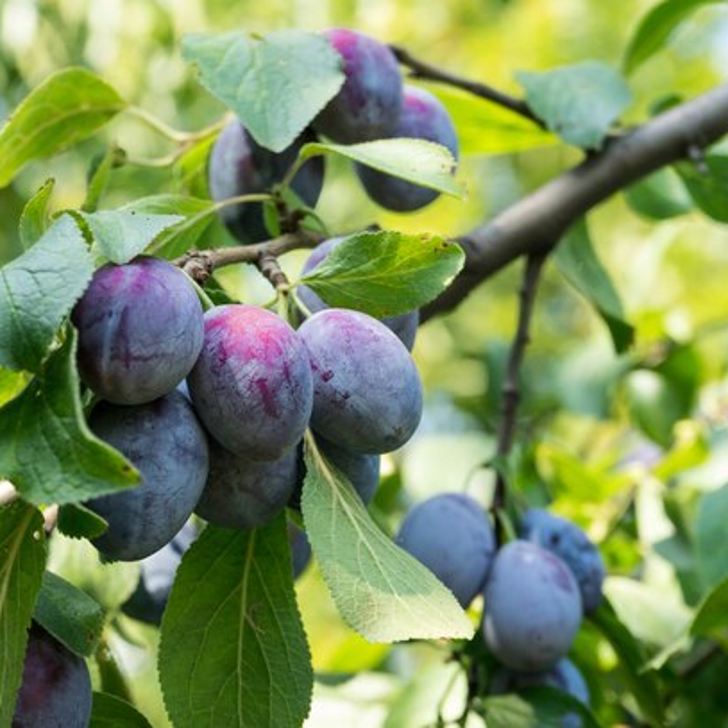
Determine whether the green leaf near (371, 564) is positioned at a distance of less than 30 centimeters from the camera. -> no
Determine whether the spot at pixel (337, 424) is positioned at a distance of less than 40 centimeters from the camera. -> no
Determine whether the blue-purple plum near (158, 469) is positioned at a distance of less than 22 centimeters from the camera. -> no
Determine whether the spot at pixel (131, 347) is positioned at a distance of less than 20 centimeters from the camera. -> no
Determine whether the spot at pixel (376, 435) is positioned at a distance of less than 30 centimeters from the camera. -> no
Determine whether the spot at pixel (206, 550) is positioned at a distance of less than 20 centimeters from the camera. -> no
